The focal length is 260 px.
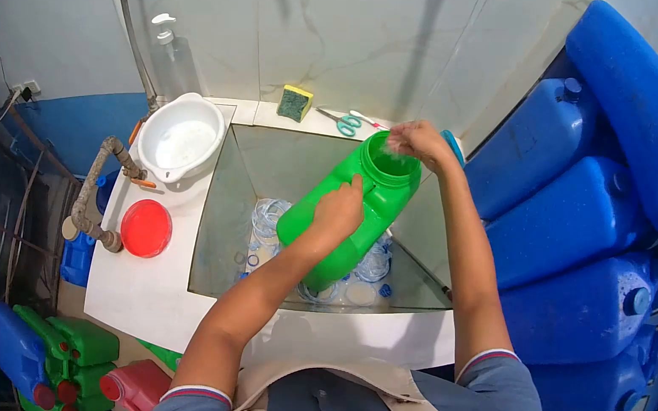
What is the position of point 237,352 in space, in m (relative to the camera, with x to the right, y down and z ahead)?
(-0.115, 0.190, 0.281)

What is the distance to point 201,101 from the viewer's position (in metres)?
0.516

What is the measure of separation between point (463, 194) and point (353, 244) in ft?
0.713

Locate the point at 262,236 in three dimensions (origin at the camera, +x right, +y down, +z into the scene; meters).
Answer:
(-0.234, 0.109, 0.899)

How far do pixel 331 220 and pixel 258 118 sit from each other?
37.6 centimetres

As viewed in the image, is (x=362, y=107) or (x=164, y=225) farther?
(x=362, y=107)

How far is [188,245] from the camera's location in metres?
0.468

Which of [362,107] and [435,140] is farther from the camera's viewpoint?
[362,107]

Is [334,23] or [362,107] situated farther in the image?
[362,107]

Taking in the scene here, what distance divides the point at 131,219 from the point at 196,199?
15.8cm

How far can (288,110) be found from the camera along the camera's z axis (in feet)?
1.992

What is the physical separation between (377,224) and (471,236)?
209 millimetres

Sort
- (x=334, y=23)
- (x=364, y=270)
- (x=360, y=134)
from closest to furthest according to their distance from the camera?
(x=334, y=23)
(x=360, y=134)
(x=364, y=270)

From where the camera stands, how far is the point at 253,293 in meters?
0.314

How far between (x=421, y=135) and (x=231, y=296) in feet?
1.191

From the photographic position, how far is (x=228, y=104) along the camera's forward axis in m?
0.615

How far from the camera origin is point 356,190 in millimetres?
421

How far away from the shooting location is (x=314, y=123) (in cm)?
63.8

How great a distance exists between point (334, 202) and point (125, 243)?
453 millimetres

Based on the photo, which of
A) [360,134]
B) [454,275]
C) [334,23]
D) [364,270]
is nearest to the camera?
[454,275]

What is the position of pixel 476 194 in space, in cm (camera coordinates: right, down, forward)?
(38.4, -2.4, 60.3)

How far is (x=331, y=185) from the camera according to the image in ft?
1.785

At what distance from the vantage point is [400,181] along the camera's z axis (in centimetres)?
49.1
